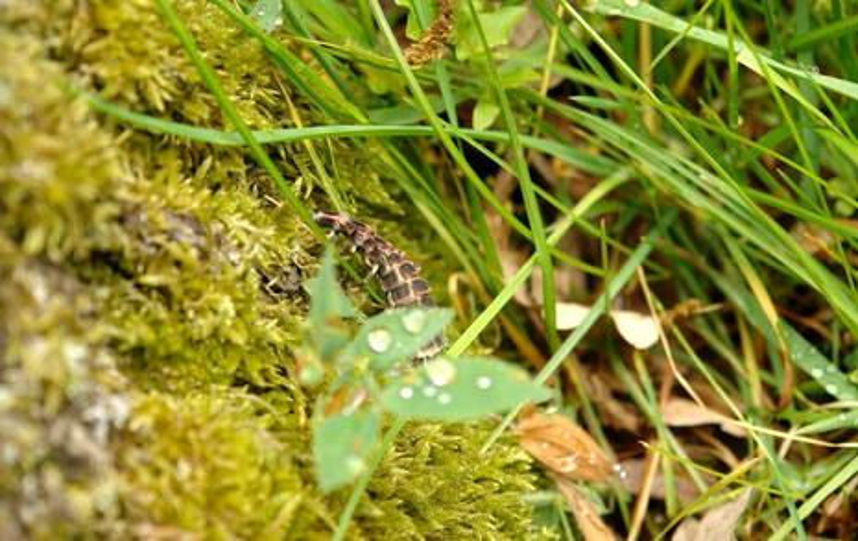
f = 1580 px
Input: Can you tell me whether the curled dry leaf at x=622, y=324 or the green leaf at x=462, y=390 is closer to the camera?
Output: the green leaf
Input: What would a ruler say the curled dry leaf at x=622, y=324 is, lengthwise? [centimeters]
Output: approx. 1.7 cm
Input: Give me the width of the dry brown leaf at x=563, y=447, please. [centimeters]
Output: approx. 0.8 cm
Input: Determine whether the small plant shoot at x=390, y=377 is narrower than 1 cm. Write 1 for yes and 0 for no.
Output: 0
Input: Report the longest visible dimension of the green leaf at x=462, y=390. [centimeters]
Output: approx. 1.9 cm
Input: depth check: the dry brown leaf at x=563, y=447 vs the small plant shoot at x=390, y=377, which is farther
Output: the dry brown leaf
